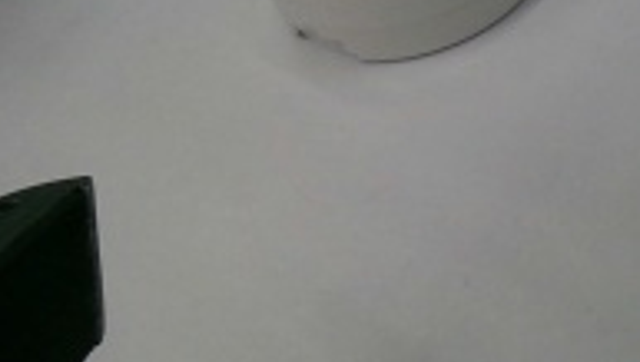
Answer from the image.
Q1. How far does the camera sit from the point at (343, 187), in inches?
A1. It's roughly 8.1 inches from the lens.

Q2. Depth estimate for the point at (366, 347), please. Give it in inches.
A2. The point at (366, 347) sits about 6.9 inches away.

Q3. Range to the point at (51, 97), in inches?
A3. Roughly 11.1 inches.

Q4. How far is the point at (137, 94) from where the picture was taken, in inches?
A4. Looks like 10.4 inches.

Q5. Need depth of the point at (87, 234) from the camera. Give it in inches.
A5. Roughly 3.5 inches.

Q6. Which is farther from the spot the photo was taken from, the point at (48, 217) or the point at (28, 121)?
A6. The point at (28, 121) is farther.

